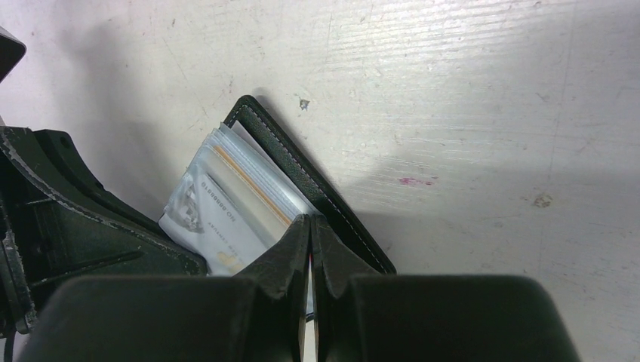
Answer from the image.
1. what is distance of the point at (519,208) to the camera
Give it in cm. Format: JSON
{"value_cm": 10.9}
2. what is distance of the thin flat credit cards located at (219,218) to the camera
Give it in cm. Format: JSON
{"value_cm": 16.9}
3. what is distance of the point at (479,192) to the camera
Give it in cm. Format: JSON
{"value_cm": 11.4}
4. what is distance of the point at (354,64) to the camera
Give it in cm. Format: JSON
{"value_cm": 12.3}
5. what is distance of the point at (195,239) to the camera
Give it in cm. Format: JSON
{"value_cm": 18.3}
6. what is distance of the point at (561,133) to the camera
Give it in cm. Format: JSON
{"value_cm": 9.7}
